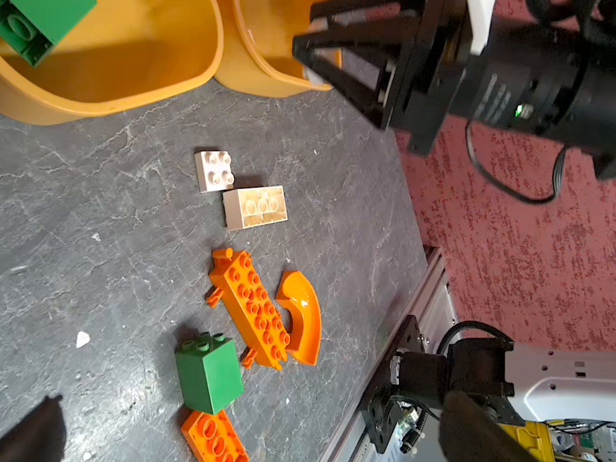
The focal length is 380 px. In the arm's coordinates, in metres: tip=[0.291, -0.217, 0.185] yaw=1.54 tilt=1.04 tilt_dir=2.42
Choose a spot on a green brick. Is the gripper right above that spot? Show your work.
Green brick: pixel (209, 372)
Spot straight below the gripper: (19, 357)
Error right in the picture ≈ 0.113 m
Error up in the picture ≈ -0.017 m
Picture right, in the arm's axes = (cos(yaw), sin(yaw)) = (cos(1.54), sin(1.54)) = (0.031, 1.000)
Picture up, in the arm's axes = (-sin(yaw), cos(yaw)) = (-1.000, 0.031)
Move = error right × picture right + error up × picture up = 0.113 × (0.031, 1.000) + (-0.017) × (-1.000, 0.031) = (0.021, 0.112) m
Target = tip + move = (0.291, -0.217) + (0.021, 0.112) = (0.312, -0.105) m
Length of the move = √(0.021² + 0.112²) = 0.114 m
Lined up (within 0.02 m)? 0.114 ≥ 0.02, so no
